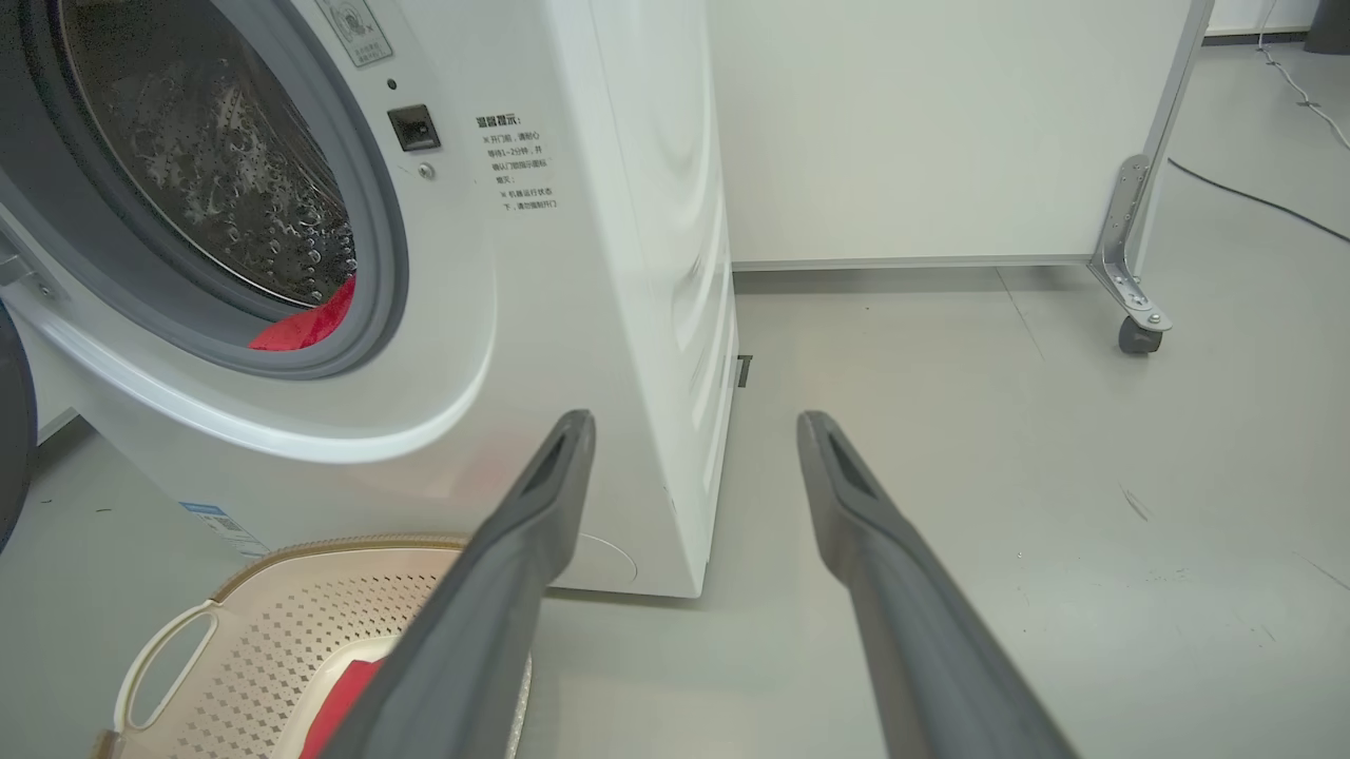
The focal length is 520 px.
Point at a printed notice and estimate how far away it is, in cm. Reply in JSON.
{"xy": [518, 156], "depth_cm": 23.0}
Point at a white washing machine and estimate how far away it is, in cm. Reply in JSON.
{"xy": [447, 151], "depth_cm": 24.8}
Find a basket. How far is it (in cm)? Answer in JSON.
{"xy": [311, 612], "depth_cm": 47.3}
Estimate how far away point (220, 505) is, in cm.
50.4
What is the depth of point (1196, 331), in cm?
65.8
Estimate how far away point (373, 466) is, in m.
0.404
